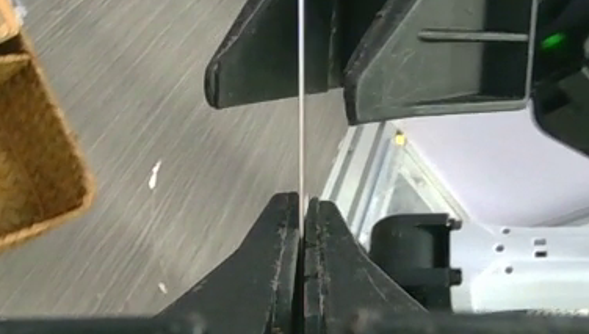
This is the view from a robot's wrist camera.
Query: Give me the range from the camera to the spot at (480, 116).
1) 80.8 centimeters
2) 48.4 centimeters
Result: 1) 80.8 centimeters
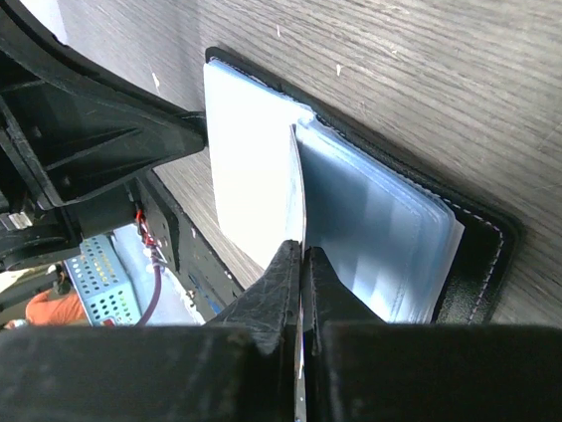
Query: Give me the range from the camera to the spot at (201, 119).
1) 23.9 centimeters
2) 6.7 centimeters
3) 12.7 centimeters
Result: 1) 23.9 centimeters
